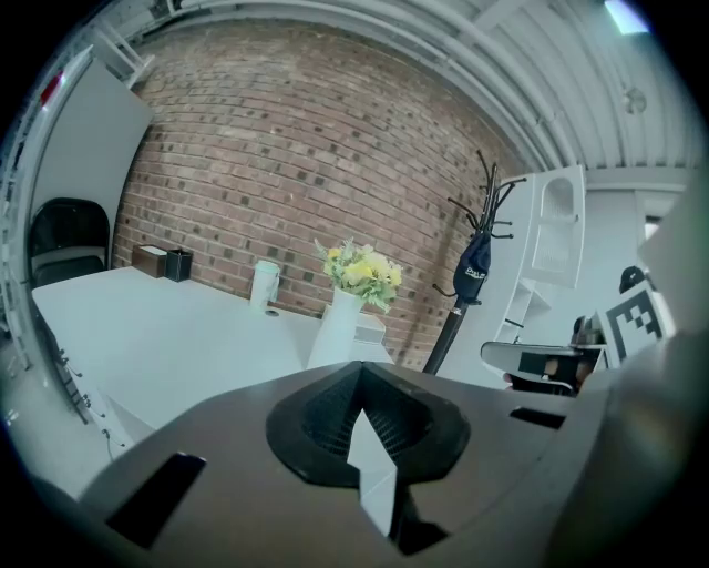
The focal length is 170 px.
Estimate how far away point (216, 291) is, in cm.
59.7
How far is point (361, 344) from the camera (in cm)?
62.8
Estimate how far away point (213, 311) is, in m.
0.467
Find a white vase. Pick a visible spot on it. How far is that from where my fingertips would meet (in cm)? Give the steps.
Where the fingertips would meet: at (367, 359), depth ≈ 11.0 cm
White vase: at (338, 330), depth ≈ 35.3 cm
Forward = object depth − fingertip depth = 35.3 − 11.0 = 24.3 cm
Right of the fingertips ≈ -4.7 cm
Down from the fingertips ≈ 5.0 cm
Total distance = √(forward² + right² + down²) = √(24.3² + (-4.7)² + 5.0²) = 25.3 cm
